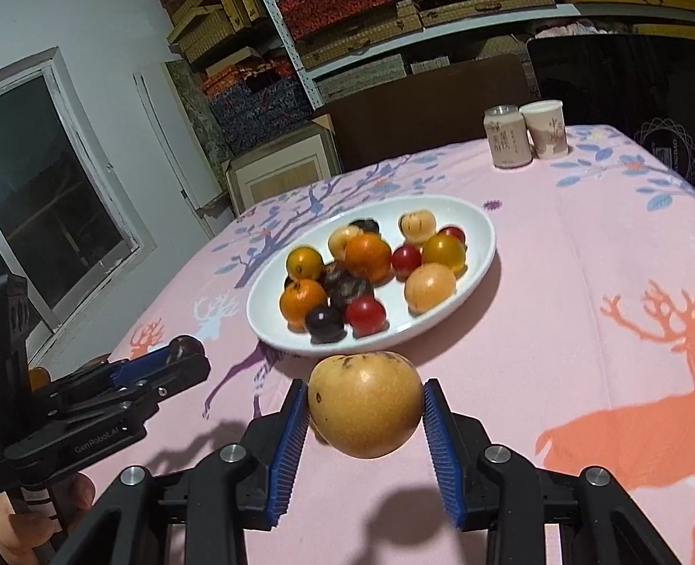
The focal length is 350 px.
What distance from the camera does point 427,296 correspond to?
10.19 inches

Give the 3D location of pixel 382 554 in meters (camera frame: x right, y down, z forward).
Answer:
(0.016, 0.143, 0.141)

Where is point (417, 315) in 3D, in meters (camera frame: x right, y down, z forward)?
(0.057, 0.027, 0.278)

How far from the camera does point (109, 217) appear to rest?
1300 mm

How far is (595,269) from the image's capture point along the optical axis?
237 mm

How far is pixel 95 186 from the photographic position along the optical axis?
1.210 metres

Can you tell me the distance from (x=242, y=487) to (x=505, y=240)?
13.02 inches

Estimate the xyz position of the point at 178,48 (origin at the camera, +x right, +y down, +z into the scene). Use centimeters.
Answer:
(-94.8, -129.8, 142.0)

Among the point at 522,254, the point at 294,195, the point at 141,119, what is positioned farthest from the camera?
the point at 141,119

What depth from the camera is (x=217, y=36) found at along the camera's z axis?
132.0 cm

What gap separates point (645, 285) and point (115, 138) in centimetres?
176.0

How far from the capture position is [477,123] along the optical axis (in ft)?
3.845

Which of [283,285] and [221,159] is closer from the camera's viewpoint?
[283,285]

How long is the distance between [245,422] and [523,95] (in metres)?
1.351

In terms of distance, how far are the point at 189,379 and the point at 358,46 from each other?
1406mm

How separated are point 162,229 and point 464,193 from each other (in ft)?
4.699

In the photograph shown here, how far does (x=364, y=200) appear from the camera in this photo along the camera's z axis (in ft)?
1.873

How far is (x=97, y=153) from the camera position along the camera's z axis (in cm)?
115.7

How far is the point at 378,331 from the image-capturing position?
0.275 meters

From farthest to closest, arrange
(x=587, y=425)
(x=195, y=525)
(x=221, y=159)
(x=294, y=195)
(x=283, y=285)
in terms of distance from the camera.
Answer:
(x=221, y=159) > (x=294, y=195) > (x=283, y=285) > (x=587, y=425) > (x=195, y=525)

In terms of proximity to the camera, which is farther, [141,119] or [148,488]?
[141,119]

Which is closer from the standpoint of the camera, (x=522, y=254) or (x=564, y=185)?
(x=522, y=254)

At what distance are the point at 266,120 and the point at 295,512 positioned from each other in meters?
1.735
